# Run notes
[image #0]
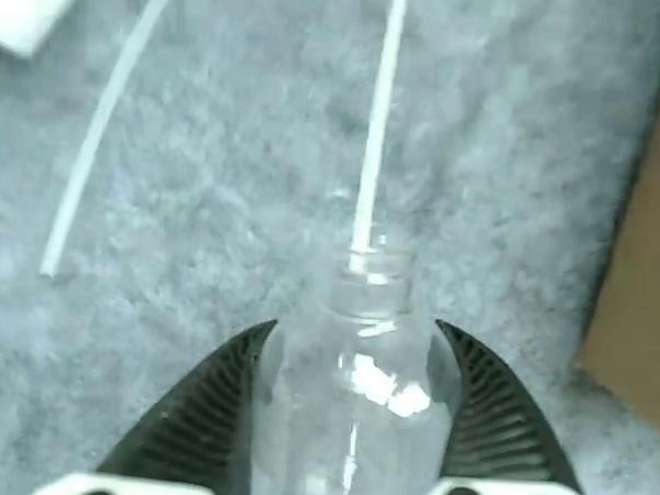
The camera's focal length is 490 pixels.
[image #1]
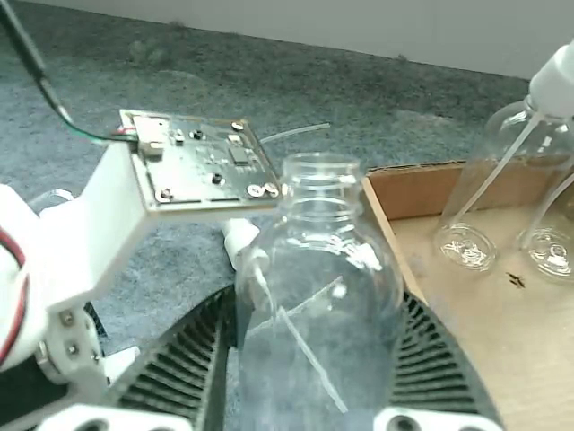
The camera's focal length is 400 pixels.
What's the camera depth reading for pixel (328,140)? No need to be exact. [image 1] 32 centimeters
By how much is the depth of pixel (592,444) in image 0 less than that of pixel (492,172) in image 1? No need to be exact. 4 centimeters
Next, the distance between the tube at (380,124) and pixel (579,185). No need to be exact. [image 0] 6 centimeters
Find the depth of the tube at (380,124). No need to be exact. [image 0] 13 centimeters
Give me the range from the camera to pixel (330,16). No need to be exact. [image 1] 41 centimeters
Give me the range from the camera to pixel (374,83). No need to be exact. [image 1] 38 centimeters
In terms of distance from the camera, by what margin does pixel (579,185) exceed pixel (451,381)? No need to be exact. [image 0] 3 centimeters
